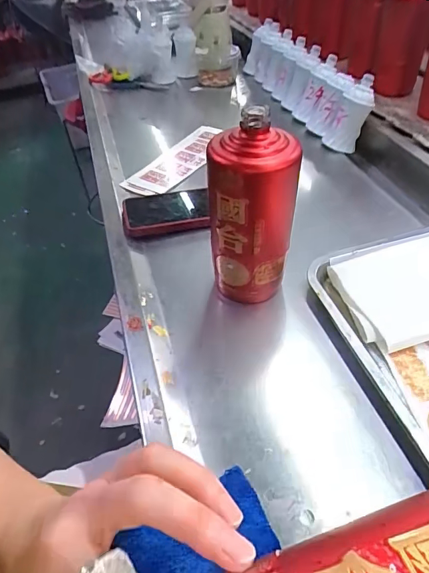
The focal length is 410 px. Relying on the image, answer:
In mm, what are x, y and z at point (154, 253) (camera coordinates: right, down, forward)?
(-78, -43, 528)

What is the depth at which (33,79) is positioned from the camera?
2.295 meters

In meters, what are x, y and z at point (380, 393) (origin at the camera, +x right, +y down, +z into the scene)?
(0.146, 0.094, 0.360)

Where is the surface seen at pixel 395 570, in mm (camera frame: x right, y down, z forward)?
(74, 116, 169)

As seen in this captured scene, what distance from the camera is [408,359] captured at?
1.303 ft

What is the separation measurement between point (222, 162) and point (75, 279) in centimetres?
131.7

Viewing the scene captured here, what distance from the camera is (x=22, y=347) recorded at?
1.397 metres

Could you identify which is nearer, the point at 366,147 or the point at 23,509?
the point at 23,509

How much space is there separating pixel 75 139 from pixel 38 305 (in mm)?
785

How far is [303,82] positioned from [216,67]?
247 millimetres

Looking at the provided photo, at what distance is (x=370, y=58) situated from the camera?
0.877 m

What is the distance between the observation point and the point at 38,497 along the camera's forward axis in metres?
0.261

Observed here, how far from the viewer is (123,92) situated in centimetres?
96.6

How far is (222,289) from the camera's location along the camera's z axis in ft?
1.521

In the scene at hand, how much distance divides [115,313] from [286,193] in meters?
0.503

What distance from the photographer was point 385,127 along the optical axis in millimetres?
712

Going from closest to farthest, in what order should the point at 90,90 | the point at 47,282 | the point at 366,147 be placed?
1. the point at 366,147
2. the point at 90,90
3. the point at 47,282

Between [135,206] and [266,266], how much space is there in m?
0.256

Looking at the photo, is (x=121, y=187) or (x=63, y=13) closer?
(x=121, y=187)

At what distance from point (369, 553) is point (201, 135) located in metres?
0.735

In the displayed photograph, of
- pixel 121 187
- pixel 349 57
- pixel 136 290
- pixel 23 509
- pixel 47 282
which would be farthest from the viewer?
pixel 47 282

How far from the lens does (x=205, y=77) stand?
1.030m

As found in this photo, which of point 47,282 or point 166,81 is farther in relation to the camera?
point 47,282
